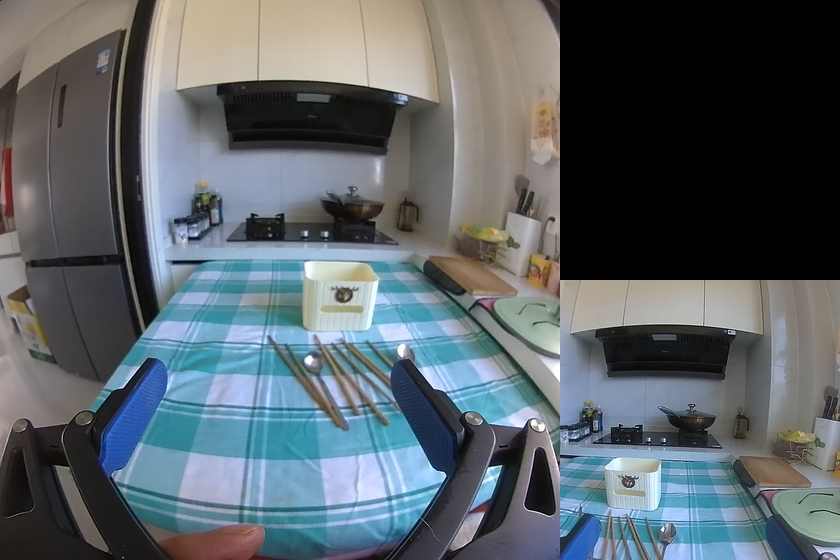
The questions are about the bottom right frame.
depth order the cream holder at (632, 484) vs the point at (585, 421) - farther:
the point at (585, 421)
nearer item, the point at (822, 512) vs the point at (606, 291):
the point at (822, 512)
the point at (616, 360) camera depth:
1.342 meters
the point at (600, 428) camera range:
1.444 meters
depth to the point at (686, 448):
1.081 meters
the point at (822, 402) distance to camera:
0.961 meters
